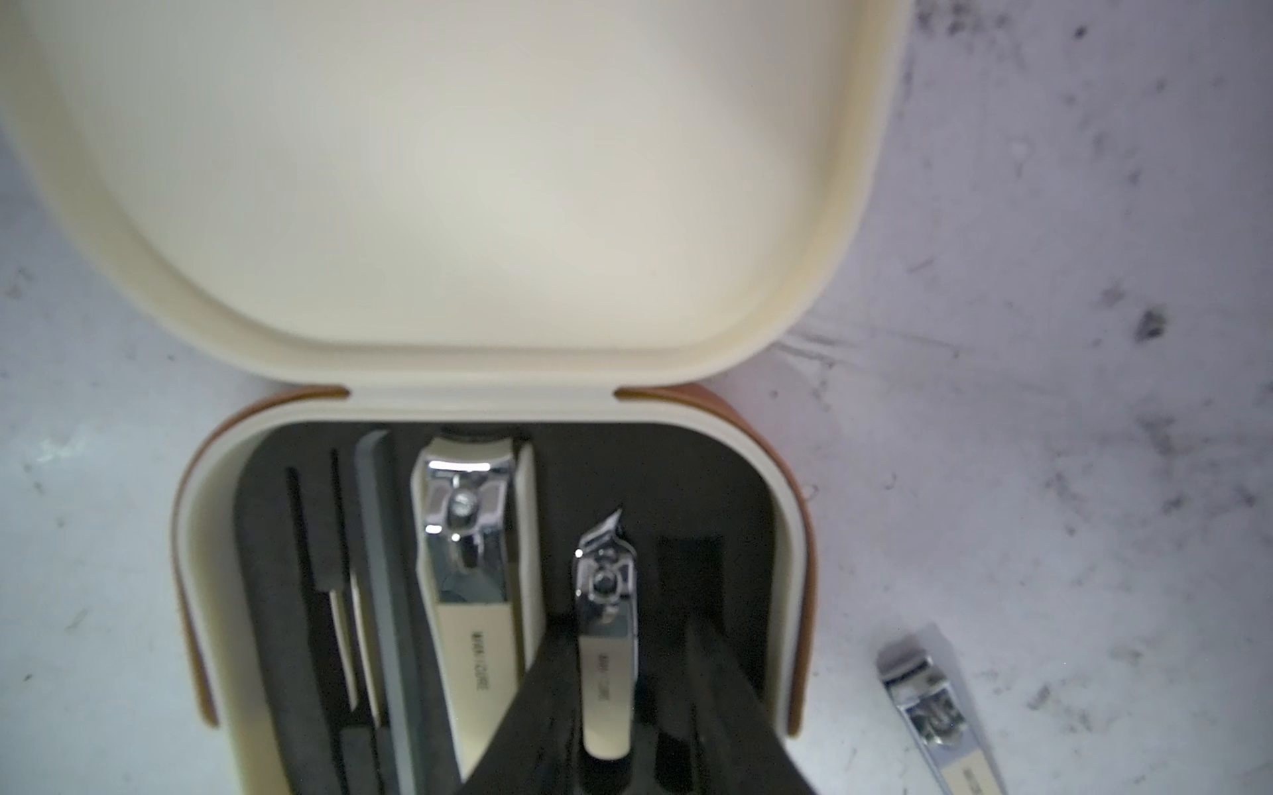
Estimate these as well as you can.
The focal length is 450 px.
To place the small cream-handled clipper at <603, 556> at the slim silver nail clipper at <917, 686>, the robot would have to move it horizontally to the right in the image.
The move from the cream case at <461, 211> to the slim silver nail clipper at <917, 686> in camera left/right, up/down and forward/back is 3.5 inches to the right, 3.4 inches down and 1.6 inches forward.
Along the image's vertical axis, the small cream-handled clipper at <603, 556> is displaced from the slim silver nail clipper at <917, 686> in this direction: up.
